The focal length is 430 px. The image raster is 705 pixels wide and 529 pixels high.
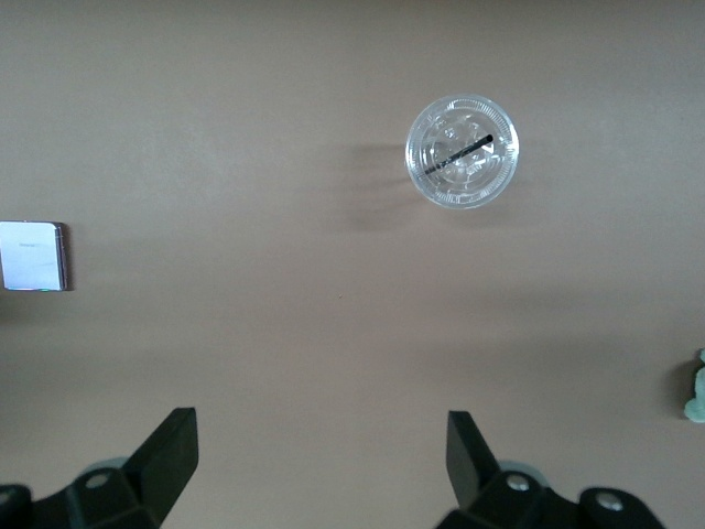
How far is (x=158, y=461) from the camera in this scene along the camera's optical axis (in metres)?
0.12

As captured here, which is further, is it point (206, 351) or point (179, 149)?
point (206, 351)

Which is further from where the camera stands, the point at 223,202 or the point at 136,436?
the point at 136,436

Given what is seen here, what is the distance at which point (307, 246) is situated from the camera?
52.9 cm

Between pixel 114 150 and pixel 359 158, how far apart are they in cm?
30.2

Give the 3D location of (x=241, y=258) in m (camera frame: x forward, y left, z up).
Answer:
(0.534, 0.142, 0.010)

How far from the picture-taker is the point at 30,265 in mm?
529

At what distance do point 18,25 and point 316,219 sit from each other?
419 millimetres

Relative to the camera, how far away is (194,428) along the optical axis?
0.15 metres

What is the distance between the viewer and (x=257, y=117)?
0.51m

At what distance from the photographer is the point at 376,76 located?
49.8 cm

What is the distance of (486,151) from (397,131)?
163mm

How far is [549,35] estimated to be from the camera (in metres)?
0.49

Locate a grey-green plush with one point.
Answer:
[701, 392]

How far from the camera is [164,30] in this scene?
0.50 meters

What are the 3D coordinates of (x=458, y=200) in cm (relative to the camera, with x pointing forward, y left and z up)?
(38.1, -9.2, 5.9)

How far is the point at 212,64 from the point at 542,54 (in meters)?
0.39
